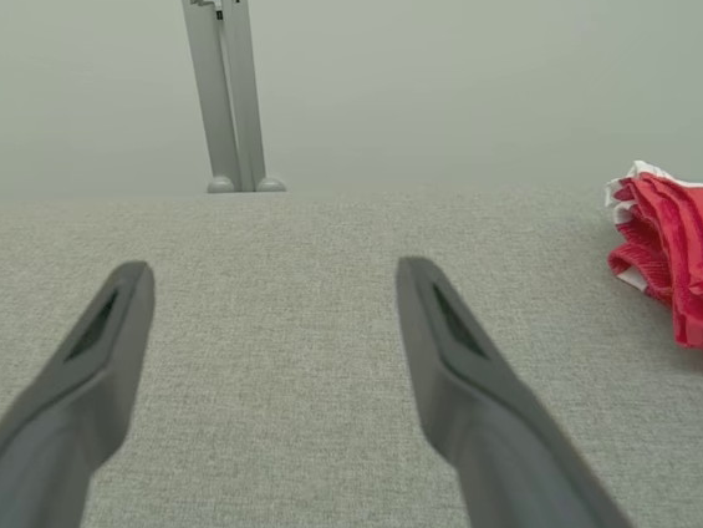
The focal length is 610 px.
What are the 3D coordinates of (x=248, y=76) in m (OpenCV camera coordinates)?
(-0.124, -0.228, 0.731)

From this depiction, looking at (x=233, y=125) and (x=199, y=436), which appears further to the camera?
(x=233, y=125)

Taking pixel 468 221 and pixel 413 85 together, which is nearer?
pixel 468 221

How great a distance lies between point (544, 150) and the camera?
77.2 cm

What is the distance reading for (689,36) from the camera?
697 millimetres

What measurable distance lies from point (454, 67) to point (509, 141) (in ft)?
0.375

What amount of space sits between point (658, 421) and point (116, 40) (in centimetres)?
68.6

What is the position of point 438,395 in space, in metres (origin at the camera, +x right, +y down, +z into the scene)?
(0.012, 0.018, 0.090)

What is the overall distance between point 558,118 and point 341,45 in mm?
265

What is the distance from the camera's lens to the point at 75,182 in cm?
82.3

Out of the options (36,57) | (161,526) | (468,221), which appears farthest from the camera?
(36,57)

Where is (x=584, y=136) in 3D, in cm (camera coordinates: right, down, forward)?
(27.0, -15.0, 76.2)

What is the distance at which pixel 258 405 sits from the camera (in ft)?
0.976

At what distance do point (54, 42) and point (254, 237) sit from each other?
0.490 meters

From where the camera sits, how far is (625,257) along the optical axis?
364 mm

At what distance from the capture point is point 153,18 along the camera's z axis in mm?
700

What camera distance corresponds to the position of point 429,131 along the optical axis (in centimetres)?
76.3

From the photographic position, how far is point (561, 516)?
70 millimetres

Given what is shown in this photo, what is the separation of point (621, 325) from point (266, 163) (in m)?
0.539

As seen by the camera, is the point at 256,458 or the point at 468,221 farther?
the point at 468,221

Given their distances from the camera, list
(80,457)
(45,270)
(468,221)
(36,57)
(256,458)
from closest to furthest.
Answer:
(80,457)
(256,458)
(45,270)
(468,221)
(36,57)

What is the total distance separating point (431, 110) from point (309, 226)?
0.360m

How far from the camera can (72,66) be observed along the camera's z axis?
73.1 cm
